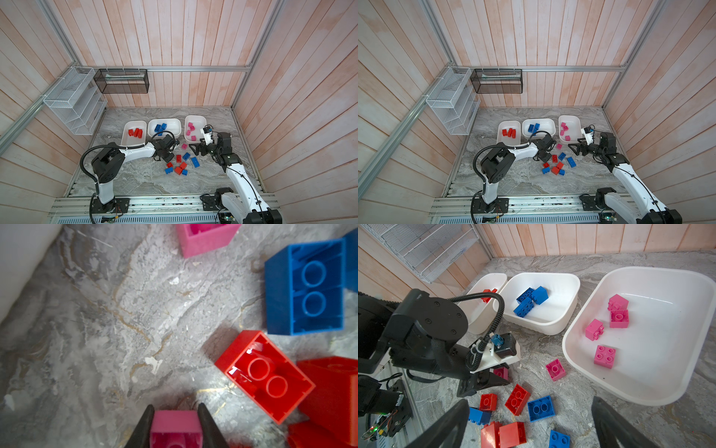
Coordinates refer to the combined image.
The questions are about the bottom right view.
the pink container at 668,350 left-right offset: 252 millimeters to the right.
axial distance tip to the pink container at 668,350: 122 millimeters.
